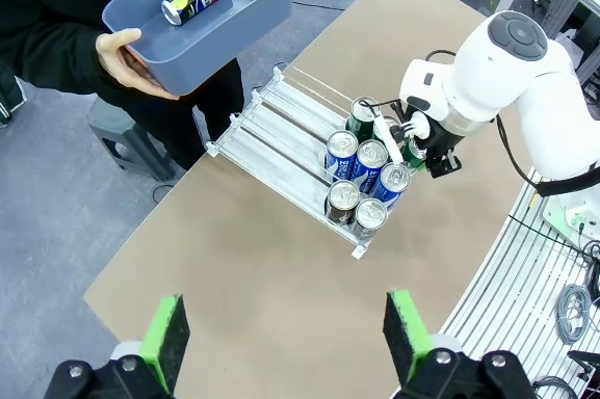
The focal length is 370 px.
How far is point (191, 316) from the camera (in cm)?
66.8
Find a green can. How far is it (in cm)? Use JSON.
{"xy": [360, 124], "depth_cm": 63.9}
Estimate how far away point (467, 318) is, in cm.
75.7
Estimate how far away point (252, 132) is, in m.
0.78
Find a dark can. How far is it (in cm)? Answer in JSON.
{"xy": [343, 196], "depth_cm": 60.2}
